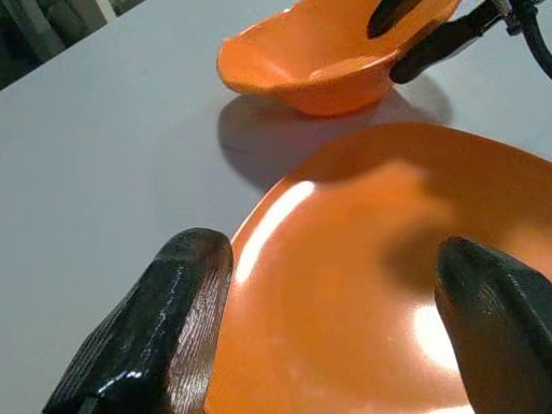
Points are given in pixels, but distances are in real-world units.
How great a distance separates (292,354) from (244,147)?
0.554 feet

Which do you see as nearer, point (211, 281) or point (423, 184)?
point (211, 281)

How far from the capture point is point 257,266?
0.828 ft

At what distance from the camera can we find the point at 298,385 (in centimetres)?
20.4

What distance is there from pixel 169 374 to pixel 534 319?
0.180 feet

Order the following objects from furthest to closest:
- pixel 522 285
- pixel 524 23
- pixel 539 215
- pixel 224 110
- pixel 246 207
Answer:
pixel 224 110 > pixel 246 207 > pixel 539 215 > pixel 524 23 > pixel 522 285

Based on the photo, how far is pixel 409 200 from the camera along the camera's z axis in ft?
0.858

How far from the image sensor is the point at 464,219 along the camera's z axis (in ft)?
0.798

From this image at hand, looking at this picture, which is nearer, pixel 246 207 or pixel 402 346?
pixel 402 346

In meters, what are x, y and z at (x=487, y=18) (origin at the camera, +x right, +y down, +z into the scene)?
(0.117, -0.104, 0.238)

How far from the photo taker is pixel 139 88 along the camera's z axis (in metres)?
0.461

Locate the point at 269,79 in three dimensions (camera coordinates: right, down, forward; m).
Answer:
(-0.005, -0.108, 0.375)

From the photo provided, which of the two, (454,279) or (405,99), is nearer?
(454,279)

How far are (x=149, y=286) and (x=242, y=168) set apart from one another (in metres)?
0.247

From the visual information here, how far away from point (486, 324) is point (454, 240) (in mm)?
25

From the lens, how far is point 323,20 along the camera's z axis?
399mm

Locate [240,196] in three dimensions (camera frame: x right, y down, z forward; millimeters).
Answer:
(-23, -7, 295)

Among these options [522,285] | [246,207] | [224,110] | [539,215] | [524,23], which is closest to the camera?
[522,285]

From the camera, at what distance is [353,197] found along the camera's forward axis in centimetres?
27.4

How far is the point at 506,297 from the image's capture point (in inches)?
2.77

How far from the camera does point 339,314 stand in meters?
0.224

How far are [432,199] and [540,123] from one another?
0.090 m

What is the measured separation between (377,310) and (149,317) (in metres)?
0.174
